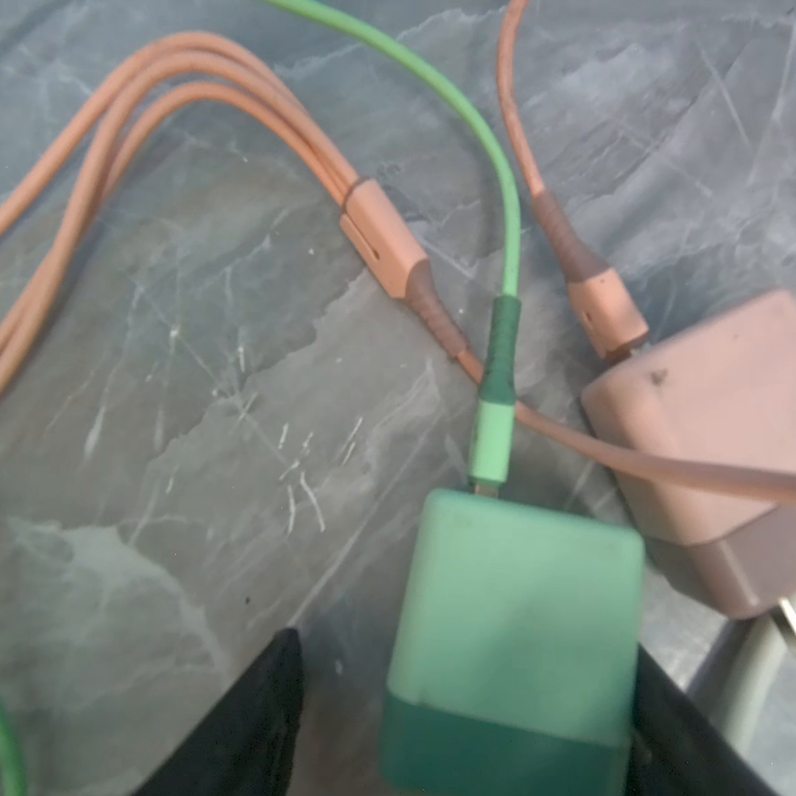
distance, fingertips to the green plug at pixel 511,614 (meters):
0.027
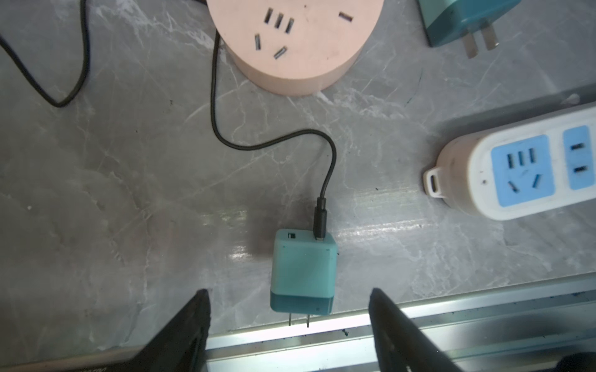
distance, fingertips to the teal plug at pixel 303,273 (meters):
0.029
